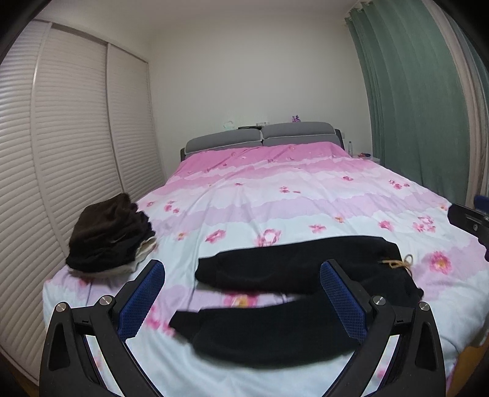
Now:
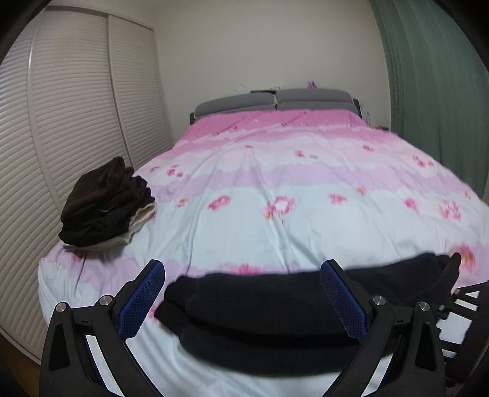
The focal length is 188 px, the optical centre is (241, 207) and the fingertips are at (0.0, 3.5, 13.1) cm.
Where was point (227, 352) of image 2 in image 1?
[233, 351]
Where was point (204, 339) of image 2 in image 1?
[213, 342]
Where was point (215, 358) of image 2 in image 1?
[224, 357]
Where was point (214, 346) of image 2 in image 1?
[222, 347]
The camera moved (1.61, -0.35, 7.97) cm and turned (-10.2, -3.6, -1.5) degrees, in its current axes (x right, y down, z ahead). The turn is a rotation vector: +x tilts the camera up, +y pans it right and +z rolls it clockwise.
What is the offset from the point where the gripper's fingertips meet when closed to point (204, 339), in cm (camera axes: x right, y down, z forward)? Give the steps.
In image 1: (213, 342)
Lens distortion: too large to triangulate
Depth by eye ~ 20.5 cm
Right of the camera ~ -5.0 cm
Down from the camera ~ 17.8 cm
Offset = (right, down, depth) - fingertips = (-5.0, 17.8, 20.5) - (0.0, 3.5, 13.1) = (-5.0, 14.3, 7.4) cm
Between the fingers? no
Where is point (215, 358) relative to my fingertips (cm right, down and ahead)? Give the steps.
In image 1: (224, 357)
Lens distortion: significant, but it mostly cancels in the depth
Corrected for the turn = (224, 357) rotated by (10.2, 3.6, 1.5) degrees = (234, 308)
Shift in y = 308 - 358 = -50 px
Pixels from centre = 308 - 207 = 101 px
Depth = (focal length * move down - pixels from centre * move ahead) / shift = (188 * (-0.35) - 101 * 7.97) / (-50) = (-65.8 - 804.97) / (-50) = -870.77 / (-50) = 17.4 cm
Right of the camera ~ -3.2 cm
Down from the camera ~ 18.6 cm
Offset = (right, down, depth) - fingertips = (-3.2, 18.6, 17.4) - (0.0, 3.5, 13.1) = (-3.2, 15.1, 4.3) cm
Between the fingers? no
